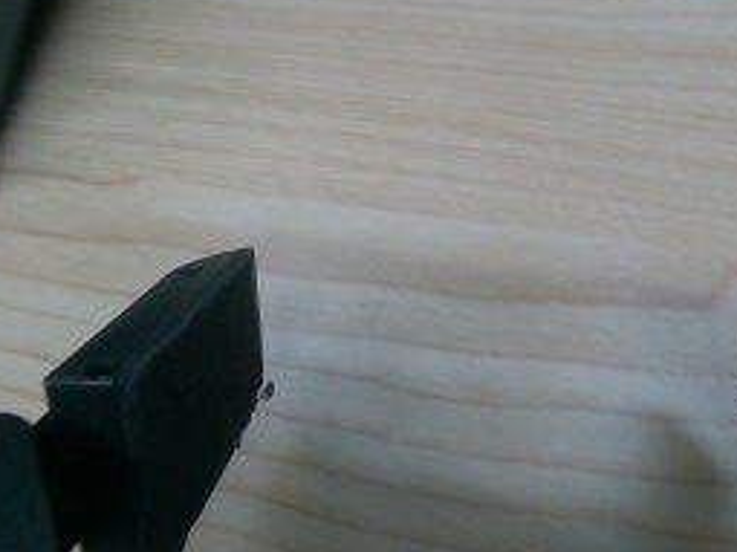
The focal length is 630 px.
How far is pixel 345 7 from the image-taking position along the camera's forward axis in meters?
0.18

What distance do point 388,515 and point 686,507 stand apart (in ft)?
0.17

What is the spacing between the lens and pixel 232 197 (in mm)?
144

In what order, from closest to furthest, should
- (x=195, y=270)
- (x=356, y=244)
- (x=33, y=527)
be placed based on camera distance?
(x=33, y=527) → (x=195, y=270) → (x=356, y=244)

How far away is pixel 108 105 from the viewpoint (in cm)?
16.3

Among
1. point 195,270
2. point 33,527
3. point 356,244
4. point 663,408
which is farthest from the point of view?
point 356,244

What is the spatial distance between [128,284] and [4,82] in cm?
6.3

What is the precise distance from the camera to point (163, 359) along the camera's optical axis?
0.07 metres

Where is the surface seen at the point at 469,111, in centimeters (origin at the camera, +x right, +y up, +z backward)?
(2.5, 4.0, -15.1)

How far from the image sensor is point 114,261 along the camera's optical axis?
0.454 feet

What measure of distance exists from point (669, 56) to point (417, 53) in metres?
0.07

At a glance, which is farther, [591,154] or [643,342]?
[591,154]

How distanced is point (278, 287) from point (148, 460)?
6.5 cm

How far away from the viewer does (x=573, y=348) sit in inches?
4.64

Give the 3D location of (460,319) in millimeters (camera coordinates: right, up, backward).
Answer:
(18, -9, -123)

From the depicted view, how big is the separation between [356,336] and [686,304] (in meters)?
0.07

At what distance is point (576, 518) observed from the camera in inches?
4.05

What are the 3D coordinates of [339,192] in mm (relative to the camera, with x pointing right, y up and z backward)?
(-6, 19, -142)

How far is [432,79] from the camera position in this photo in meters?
0.16

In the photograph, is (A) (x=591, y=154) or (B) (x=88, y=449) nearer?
(B) (x=88, y=449)

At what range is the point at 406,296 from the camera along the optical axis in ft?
0.42

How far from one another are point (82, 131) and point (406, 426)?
0.352ft

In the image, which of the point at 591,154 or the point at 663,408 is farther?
the point at 591,154
